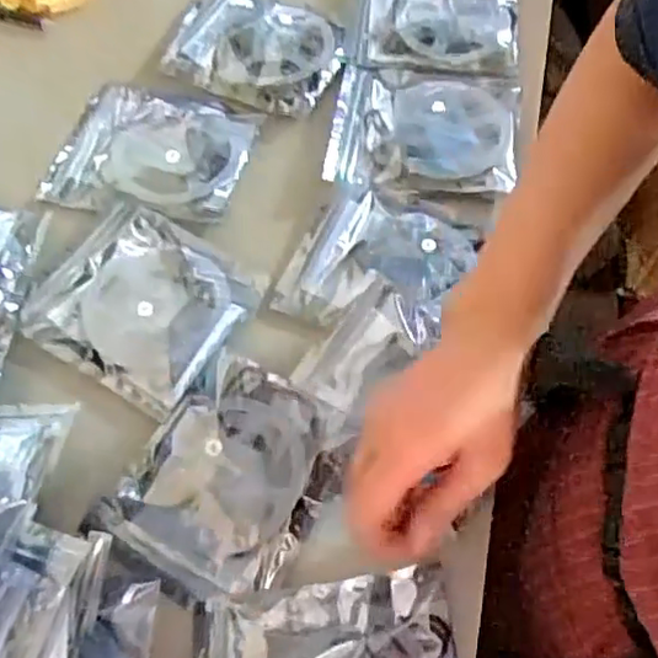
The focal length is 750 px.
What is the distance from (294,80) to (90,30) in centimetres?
22.0

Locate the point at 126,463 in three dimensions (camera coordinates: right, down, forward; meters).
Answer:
(-0.130, 0.088, 0.501)

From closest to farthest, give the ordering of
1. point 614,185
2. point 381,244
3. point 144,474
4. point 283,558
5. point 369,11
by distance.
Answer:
point 614,185 → point 283,558 → point 144,474 → point 381,244 → point 369,11

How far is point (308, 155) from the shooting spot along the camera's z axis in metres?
0.602

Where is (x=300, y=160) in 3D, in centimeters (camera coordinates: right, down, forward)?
(-2.0, -13.1, 60.1)

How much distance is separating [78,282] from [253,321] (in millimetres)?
135

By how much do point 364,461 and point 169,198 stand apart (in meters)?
0.303

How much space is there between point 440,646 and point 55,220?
1.344 ft

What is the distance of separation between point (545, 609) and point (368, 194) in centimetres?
32.2

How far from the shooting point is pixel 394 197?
0.576 m

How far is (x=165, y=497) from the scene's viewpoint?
47.6 cm

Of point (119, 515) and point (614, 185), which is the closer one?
point (614, 185)

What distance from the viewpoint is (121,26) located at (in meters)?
0.728

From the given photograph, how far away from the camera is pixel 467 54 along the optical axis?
64.5 cm

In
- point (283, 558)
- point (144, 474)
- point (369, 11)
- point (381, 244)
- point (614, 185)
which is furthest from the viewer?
point (369, 11)

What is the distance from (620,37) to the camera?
36.5 centimetres

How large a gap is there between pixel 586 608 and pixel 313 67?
47.3cm

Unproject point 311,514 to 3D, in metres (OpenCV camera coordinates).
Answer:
(-0.010, 0.113, 0.455)

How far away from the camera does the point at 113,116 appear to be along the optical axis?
25.49 inches

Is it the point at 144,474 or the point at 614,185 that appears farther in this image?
the point at 144,474

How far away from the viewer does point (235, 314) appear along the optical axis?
1.755ft

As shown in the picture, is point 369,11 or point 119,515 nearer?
point 119,515

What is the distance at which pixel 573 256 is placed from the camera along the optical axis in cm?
39.7
